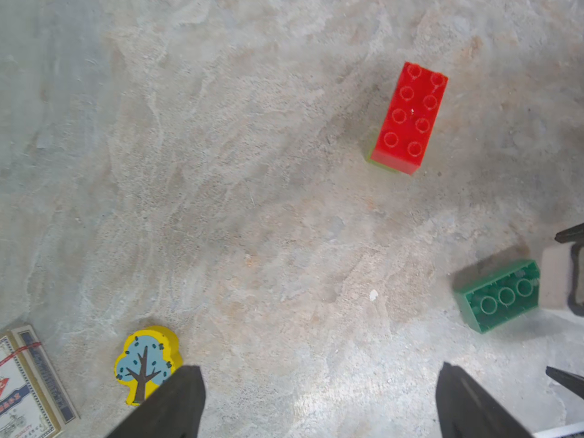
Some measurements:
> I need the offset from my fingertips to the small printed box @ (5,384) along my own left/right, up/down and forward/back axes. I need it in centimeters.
left: 24.4 centimetres; down: 13.5 centimetres; forward: 8.9 centimetres
